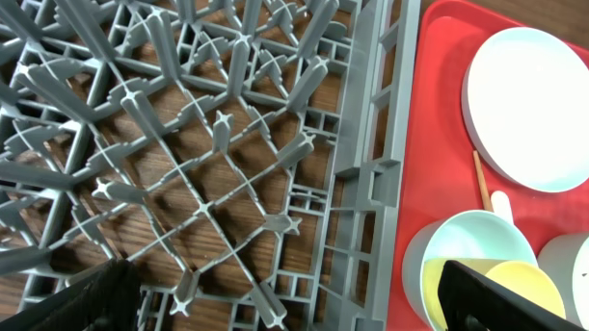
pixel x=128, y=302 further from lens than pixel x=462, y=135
No
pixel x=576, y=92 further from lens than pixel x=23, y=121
Yes
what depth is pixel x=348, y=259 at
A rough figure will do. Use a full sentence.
The depth of pixel x=348, y=259 is 217 mm.
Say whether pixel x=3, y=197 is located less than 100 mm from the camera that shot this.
No
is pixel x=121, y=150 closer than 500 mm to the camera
Yes
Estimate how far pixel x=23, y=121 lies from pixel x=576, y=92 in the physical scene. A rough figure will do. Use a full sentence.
Between pixel x=576, y=92 and pixel x=23, y=121, the distance is 549 mm.
